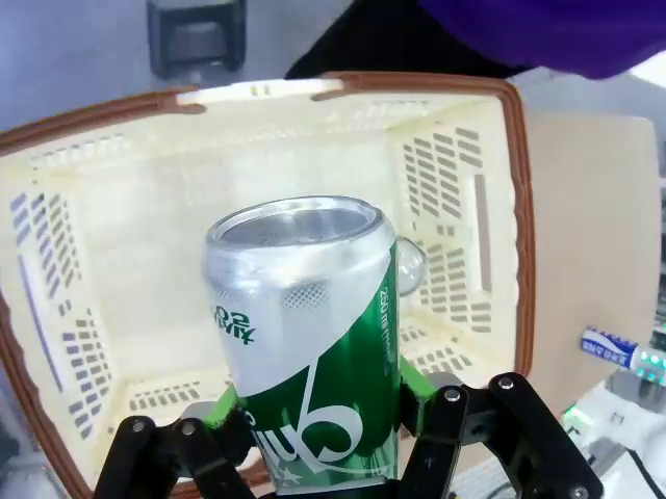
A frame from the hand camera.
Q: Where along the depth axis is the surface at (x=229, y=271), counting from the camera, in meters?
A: I'd say 0.085 m.
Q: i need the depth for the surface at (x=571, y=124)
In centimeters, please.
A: 54.9 cm.
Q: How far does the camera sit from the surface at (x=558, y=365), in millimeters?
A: Looks like 617 mm.
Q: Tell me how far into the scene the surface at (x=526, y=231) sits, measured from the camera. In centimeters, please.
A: That's 27.0 cm.
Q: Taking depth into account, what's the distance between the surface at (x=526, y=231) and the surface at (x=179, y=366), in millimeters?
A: Estimated: 376 mm.
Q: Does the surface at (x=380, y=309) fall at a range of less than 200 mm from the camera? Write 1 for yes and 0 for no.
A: 1
